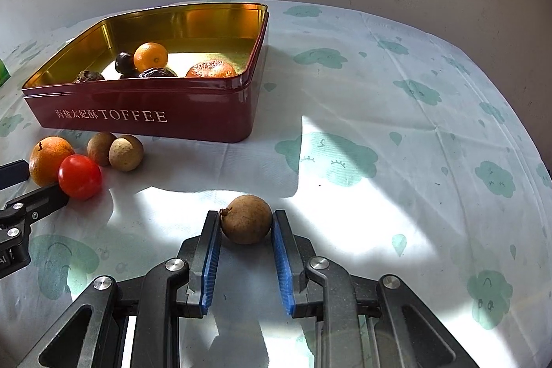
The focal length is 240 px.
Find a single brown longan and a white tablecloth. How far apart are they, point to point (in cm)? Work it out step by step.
Single brown longan: at (246, 219), depth ≈ 10.7 cm
White tablecloth: at (384, 109), depth ≈ 19.0 cm
Difference in the image plane ≈ 14.4 cm
Depth difference = 19.0 - 10.7 = 8.3 cm
Distance = √(difference in the image plane² + depth difference²) = √(14.4² + 8.3²) = 16.6 cm
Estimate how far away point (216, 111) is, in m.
0.15
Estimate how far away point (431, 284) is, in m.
0.10
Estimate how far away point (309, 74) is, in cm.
22.4
